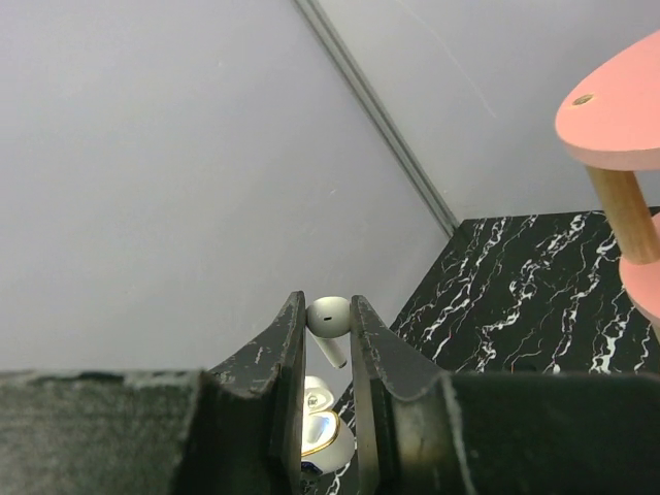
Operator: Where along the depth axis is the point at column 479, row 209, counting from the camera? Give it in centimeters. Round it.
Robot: Roughly 91 centimeters from the viewpoint.
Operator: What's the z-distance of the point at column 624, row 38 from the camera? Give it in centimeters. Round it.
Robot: About 51 centimeters from the camera.
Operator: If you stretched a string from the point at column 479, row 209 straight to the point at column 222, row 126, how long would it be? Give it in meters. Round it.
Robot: 0.58 meters or so.
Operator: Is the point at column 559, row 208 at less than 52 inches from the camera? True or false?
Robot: True
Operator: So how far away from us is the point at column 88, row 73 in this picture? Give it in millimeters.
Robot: 580 millimeters, roughly.
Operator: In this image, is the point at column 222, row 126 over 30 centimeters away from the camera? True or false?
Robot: True
